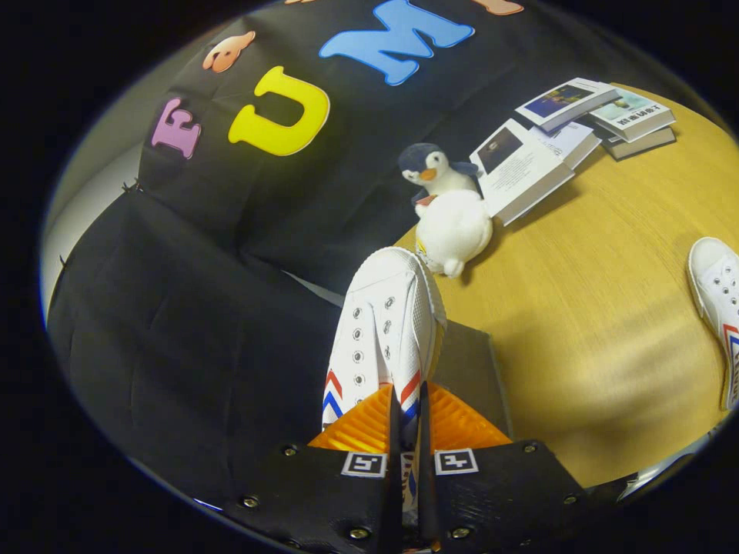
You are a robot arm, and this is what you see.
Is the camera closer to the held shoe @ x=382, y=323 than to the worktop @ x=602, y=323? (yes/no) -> Yes.
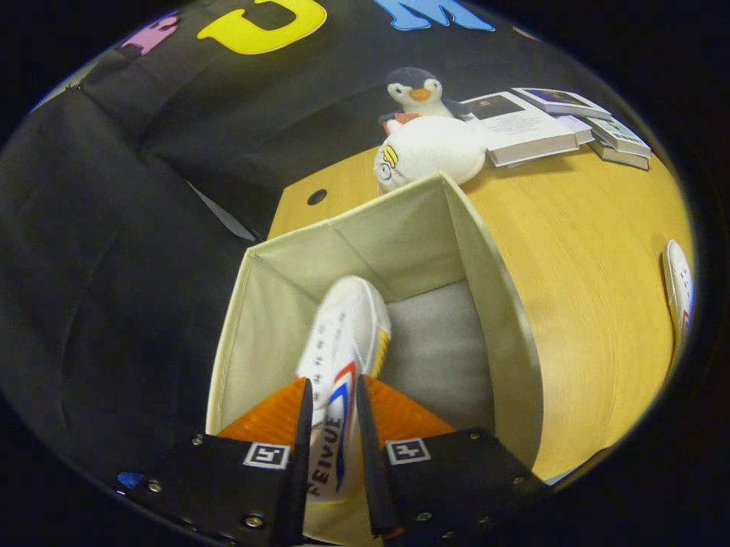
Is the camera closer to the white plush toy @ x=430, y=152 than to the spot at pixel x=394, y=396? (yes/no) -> No.
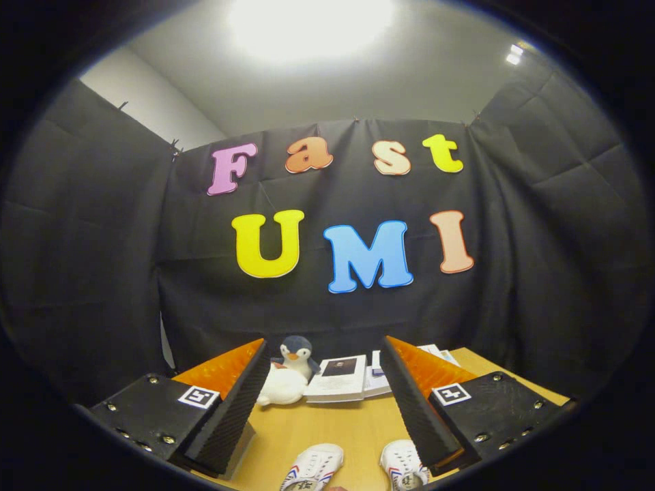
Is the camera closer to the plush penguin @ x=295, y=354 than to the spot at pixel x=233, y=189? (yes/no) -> Yes.
